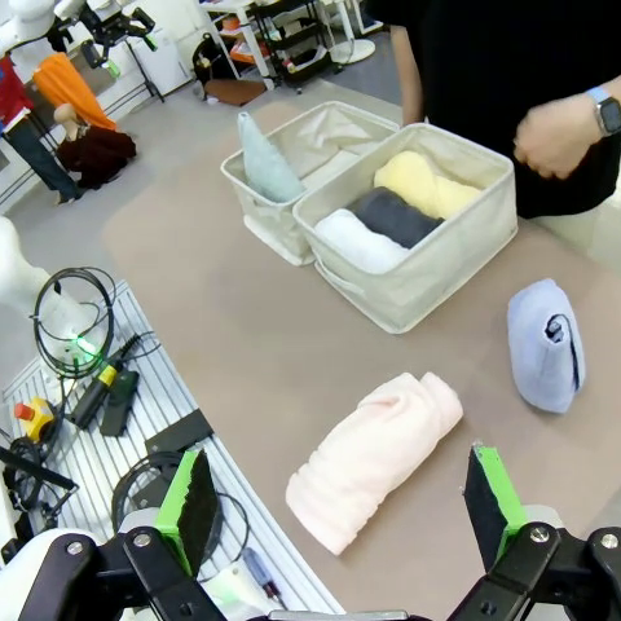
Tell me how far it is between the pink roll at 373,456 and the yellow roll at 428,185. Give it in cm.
42.2 centimetres
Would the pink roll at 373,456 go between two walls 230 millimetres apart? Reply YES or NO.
YES
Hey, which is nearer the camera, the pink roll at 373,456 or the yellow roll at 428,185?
the pink roll
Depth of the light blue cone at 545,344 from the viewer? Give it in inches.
16.2 inches
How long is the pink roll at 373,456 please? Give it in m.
0.236 metres
